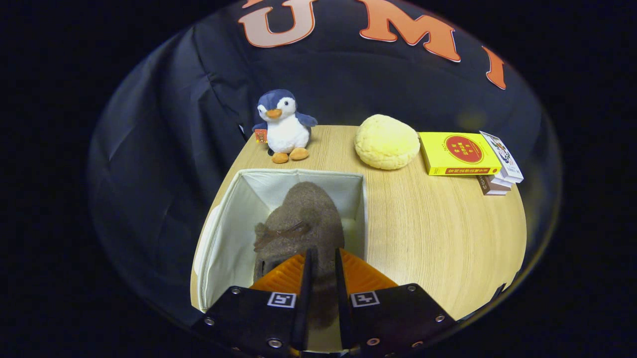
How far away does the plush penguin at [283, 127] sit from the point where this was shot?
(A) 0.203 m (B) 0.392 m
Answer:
(B)
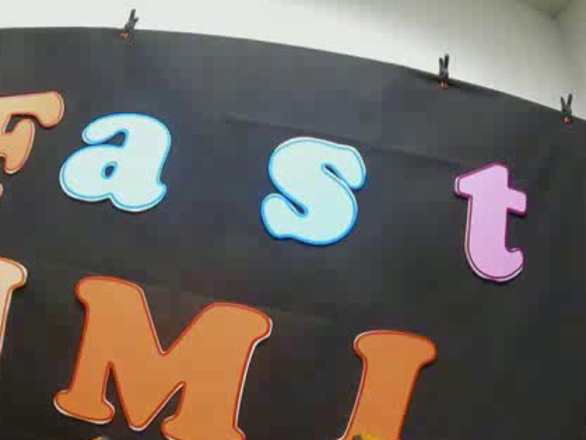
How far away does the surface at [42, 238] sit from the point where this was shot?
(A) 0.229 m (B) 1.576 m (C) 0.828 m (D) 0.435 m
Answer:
(C)
